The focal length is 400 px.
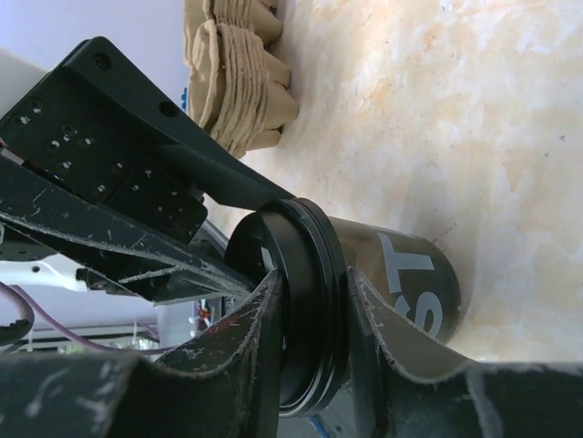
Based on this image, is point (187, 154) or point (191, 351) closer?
point (191, 351)

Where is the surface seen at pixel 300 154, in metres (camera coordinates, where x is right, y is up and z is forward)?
(0.009, 0.058, 0.356)

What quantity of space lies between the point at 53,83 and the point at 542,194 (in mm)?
216

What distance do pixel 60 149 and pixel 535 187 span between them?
0.21m

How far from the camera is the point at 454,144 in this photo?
0.665 ft

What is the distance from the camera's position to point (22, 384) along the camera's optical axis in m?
0.03

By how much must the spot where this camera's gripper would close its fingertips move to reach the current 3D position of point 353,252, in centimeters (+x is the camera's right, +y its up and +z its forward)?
(1.5, 0.8, 0.7)

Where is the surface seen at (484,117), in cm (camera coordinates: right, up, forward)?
(9.6, 5.0, 18.7)

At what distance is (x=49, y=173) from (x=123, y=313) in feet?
2.38

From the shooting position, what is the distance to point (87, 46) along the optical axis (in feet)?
0.58

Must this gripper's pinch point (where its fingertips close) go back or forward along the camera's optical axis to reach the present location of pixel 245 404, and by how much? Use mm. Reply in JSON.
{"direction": "back", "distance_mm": 85}

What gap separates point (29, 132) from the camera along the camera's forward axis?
17.6 cm

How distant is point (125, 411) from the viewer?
33 millimetres

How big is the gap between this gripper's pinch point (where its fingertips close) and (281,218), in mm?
27

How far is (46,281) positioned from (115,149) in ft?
1.08

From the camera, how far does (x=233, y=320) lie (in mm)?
96

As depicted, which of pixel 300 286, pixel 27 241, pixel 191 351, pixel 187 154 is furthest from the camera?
pixel 27 241

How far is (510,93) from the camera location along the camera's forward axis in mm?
175

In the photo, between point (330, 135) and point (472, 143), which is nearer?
point (472, 143)

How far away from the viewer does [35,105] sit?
177 millimetres

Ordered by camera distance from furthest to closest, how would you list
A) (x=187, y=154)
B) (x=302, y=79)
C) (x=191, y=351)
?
(x=302, y=79) > (x=187, y=154) > (x=191, y=351)

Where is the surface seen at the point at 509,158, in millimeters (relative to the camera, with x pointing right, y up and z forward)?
(101, 28, 173)

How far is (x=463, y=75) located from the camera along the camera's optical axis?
20.0 centimetres

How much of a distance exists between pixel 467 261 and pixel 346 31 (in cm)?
20.6

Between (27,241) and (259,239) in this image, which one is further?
(27,241)

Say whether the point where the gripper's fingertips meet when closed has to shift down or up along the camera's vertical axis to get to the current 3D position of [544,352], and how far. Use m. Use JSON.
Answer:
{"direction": "down", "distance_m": 0.034}

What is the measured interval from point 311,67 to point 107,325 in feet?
2.36
